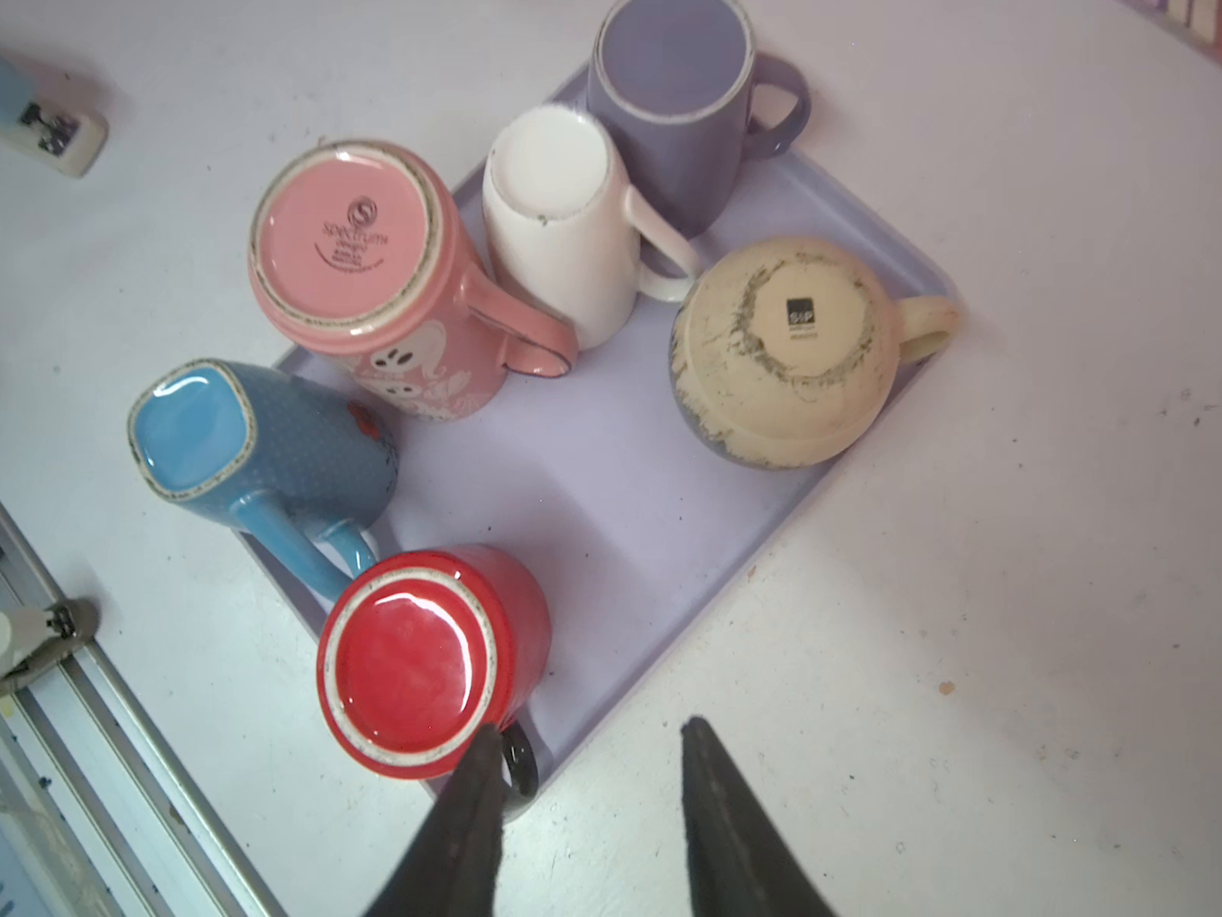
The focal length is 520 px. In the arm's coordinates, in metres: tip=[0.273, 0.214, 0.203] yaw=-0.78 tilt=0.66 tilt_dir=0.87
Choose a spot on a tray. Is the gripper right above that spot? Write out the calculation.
Tray: pixel (641, 523)
Where the gripper would land: (600, 622)
Gap right in the picture ≈ 0.024 m
Gap up in the picture ≈ 0.050 m
Picture right, in the arm's axes = (cos(yaw), sin(yaw)) = (cos(-0.78), sin(-0.78)) = (0.711, -0.703)
Picture up, in the arm's axes = (-sin(yaw), cos(yaw)) = (0.703, 0.711)
Move = gap right · picture right + gap up · picture up = 0.024 · (0.711, -0.703) + 0.050 · (0.703, 0.711) = (0.052, 0.019) m
Goal = tip + move = (0.273, 0.214) + (0.052, 0.019) = (0.325, 0.233) m
Length of the move = √(0.052² + 0.019²) = 0.055 m
Lined up (within 0.02 m)? 0.055 ≥ 0.02, so no
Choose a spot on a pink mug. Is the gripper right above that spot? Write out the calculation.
Pink mug: pixel (374, 285)
Where the gripper would land: (600, 622)
Gap right in the picture ≈ -0.083 m
Gap up in the picture ≈ 0.129 m
Picture right, in the arm's axes = (cos(yaw), sin(yaw)) = (cos(-0.78), sin(-0.78)) = (0.711, -0.703)
Picture up, in the arm's axes = (-sin(yaw), cos(yaw)) = (0.703, 0.711)
Move = gap right · picture right + gap up · picture up = -0.083 · (0.711, -0.703) + 0.129 · (0.703, 0.711) = (0.032, 0.150) m
Goal = tip + move = (0.273, 0.214) + (0.032, 0.150) = (0.305, 0.364) m
Length of the move = √(0.032² + 0.150²) = 0.153 m
Lined up (within 0.02 m)? 0.153 ≥ 0.02, so no
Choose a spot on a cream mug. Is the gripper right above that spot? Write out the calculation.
Cream mug: pixel (569, 217)
Where the gripper would land: (600, 622)
Gap right in the picture ≈ -0.008 m
Gap up in the picture ≈ 0.160 m
Picture right, in the arm's axes = (cos(yaw), sin(yaw)) = (cos(-0.78), sin(-0.78)) = (0.711, -0.703)
Picture up, in the arm's axes = (-sin(yaw), cos(yaw)) = (0.703, 0.711)
Move = gap right · picture right + gap up · picture up = -0.008 · (0.711, -0.703) + 0.160 · (0.703, 0.711) = (0.107, 0.119) m
Goal = tip + move = (0.273, 0.214) + (0.107, 0.119) = (0.380, 0.333) m
Length of the move = √(0.107² + 0.119²) = 0.160 m
Lined up (within 0.02 m)? 0.160 ≥ 0.02, so no
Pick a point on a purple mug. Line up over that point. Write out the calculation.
Purple mug: pixel (677, 70)
Where the gripper would land: (600, 622)
Gap right in the picture ≈ 0.041 m
Gap up in the picture ≈ 0.237 m
Picture right, in the arm's axes = (cos(yaw), sin(yaw)) = (cos(-0.78), sin(-0.78)) = (0.711, -0.703)
Picture up, in the arm's axes = (-sin(yaw), cos(yaw)) = (0.703, 0.711)
Move = gap right · picture right + gap up · picture up = 0.041 · (0.711, -0.703) + 0.237 · (0.703, 0.711) = (0.196, 0.140) m
Goal = tip + move = (0.273, 0.214) + (0.196, 0.140) = (0.469, 0.354) m
Length of the move = √(0.196² + 0.140²) = 0.241 m
Already lined up (within 0.02 m)? 0.241 ≥ 0.02, so no
